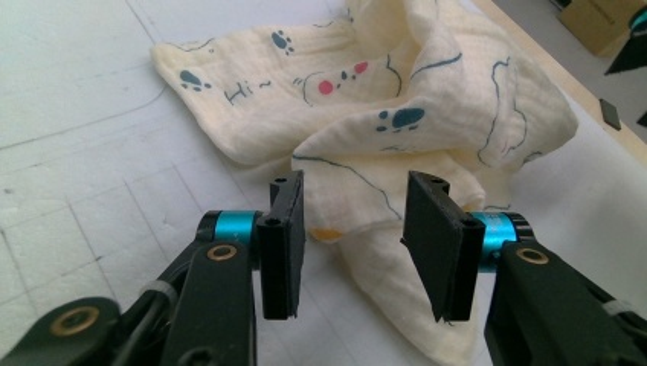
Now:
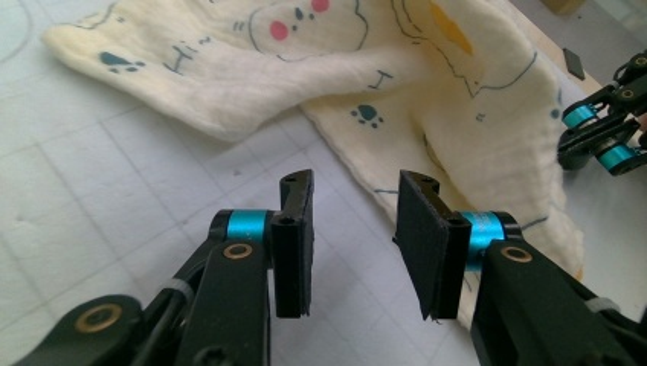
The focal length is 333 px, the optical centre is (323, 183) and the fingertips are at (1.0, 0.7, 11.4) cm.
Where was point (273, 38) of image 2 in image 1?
[320, 92]
